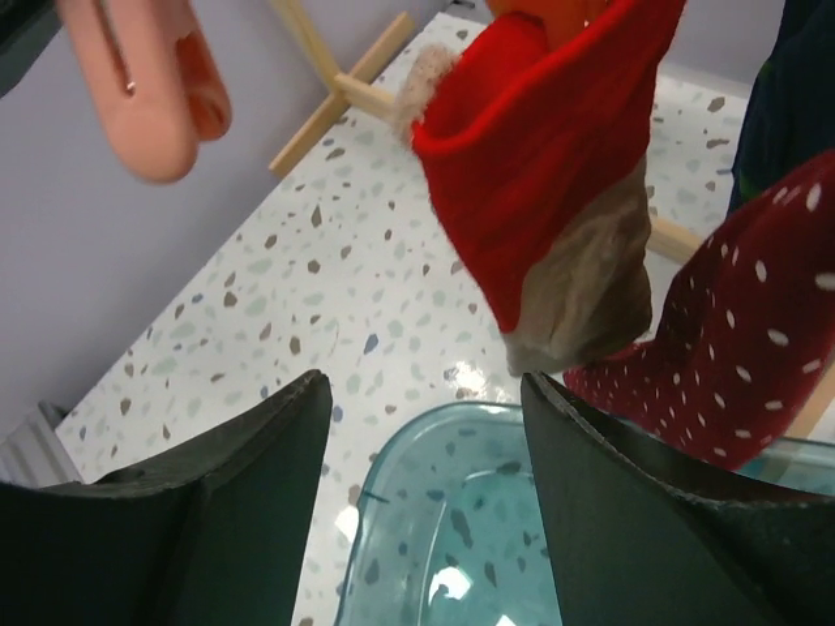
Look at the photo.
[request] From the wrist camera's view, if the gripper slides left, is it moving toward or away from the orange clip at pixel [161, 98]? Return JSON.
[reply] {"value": "toward"}
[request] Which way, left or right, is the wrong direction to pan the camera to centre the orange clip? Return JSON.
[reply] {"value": "right"}
